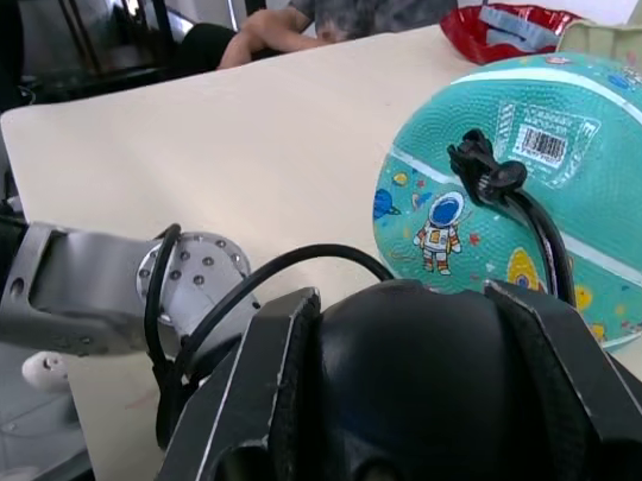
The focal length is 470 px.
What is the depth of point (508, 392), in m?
0.070
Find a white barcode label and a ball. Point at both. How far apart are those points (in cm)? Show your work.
White barcode label: at (536, 144), depth ≈ 22.2 cm
Ball: at (610, 150), depth ≈ 20.6 cm
Gap in the image plane ≈ 2.8 cm
Depth gap = 22.2 - 20.6 = 1.6 cm
Total distance = sqrt(gap in the image plane^2 + depth gap^2) = sqrt(2.8^2 + 1.6^2) = 3.2 cm
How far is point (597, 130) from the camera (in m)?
0.209
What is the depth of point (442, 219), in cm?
24.7
